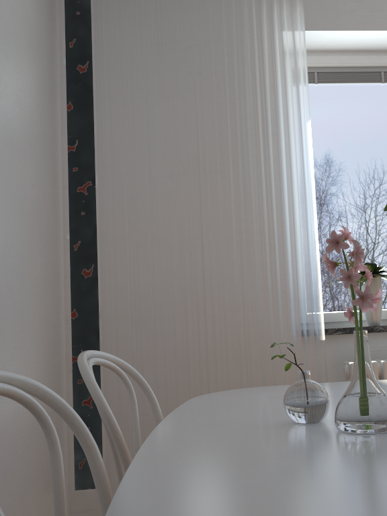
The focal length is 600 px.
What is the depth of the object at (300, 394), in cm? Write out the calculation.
Edge pixels: (290, 343), (311, 423)
Physical size ≈ 15.7 cm
Apparent size = √((311 − 290)² + (423 − 343)²) = 83 px
Distance from the camera = focal length × physical size / apparent size = 600 × 15.7 / 83 = 113.5 cm
